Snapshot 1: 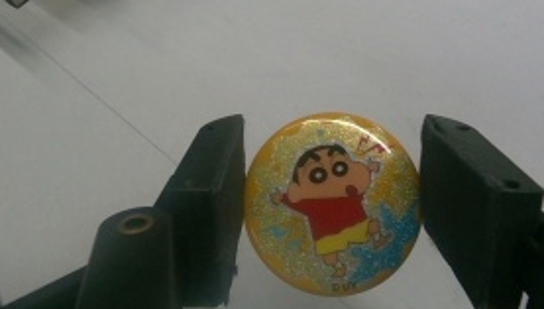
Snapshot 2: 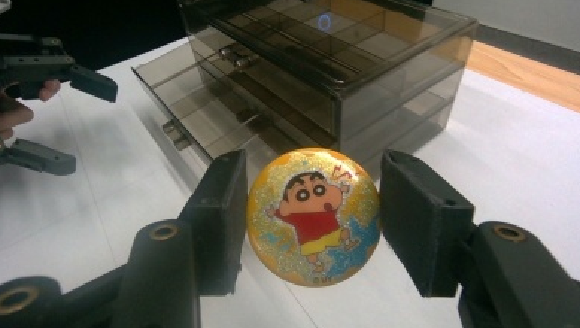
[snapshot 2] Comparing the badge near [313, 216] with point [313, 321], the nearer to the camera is the badge near [313, 216].
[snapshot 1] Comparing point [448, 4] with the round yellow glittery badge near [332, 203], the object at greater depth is point [448, 4].
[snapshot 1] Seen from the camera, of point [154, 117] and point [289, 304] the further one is point [154, 117].
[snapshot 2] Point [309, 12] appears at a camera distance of 327 mm.
